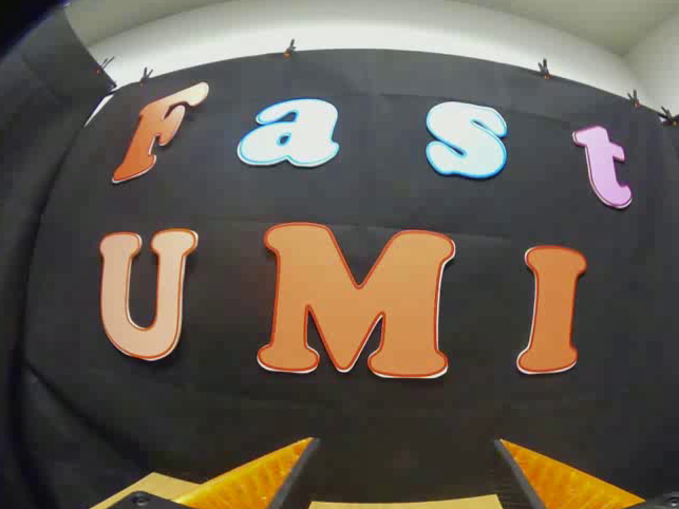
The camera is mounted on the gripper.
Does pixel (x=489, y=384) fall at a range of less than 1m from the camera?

yep

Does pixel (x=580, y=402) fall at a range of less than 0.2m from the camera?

nope

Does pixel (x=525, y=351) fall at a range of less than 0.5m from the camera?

nope

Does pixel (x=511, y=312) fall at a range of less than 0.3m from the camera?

nope

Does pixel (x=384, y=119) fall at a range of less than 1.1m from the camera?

yep

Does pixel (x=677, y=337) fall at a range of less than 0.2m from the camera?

nope

